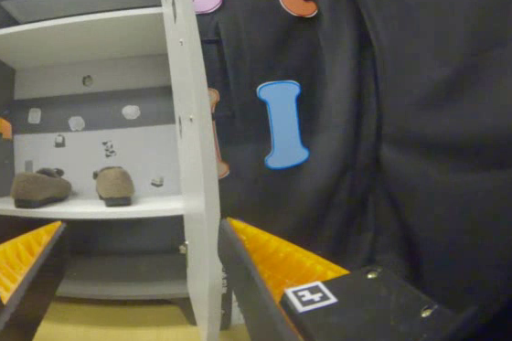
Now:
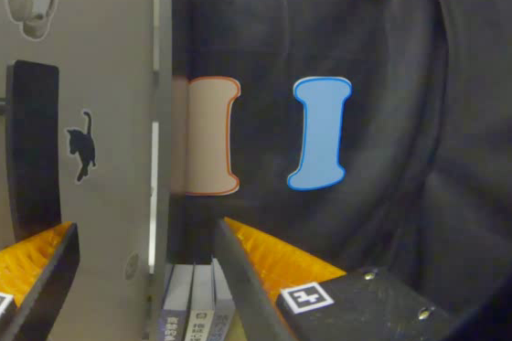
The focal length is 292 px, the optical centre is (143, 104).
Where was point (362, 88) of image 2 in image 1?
[309, 88]
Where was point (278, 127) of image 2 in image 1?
[250, 122]
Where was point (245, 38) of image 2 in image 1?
[217, 58]
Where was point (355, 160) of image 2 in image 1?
[314, 141]
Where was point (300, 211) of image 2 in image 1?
[282, 185]
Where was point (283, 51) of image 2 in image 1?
[246, 65]
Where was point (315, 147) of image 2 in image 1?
[281, 134]
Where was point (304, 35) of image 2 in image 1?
[260, 52]
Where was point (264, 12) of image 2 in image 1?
[229, 38]
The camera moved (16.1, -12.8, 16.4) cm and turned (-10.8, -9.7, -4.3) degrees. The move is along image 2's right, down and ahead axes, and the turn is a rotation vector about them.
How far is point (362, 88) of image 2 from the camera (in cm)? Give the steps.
In image 1: (309, 88)
Lens distortion: too large to triangulate
Depth ≈ 58.6 cm
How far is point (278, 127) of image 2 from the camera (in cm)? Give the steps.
In image 1: (250, 122)
Lens distortion: too large to triangulate
Depth ≈ 63.4 cm
